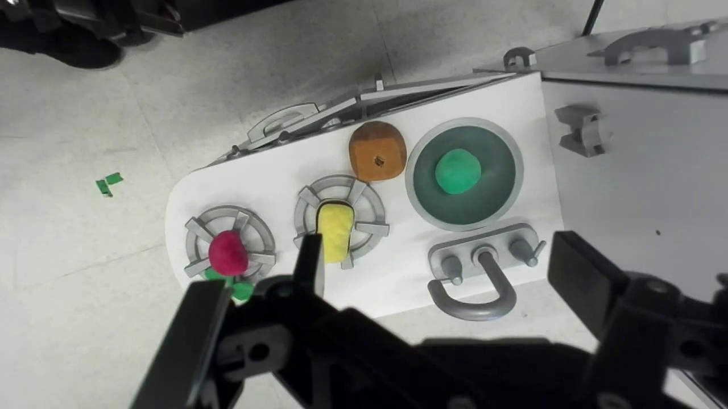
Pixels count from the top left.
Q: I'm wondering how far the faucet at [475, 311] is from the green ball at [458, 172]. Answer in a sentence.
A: A straight line from the green ball at [458, 172] to the faucet at [475, 311] would be 20.0cm long.
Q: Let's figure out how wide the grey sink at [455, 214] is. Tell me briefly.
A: Measured across, the grey sink at [455, 214] comes to 16.1cm.
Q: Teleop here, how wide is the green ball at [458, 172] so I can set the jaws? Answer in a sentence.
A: The width across the green ball at [458, 172] works out to 6.4cm.
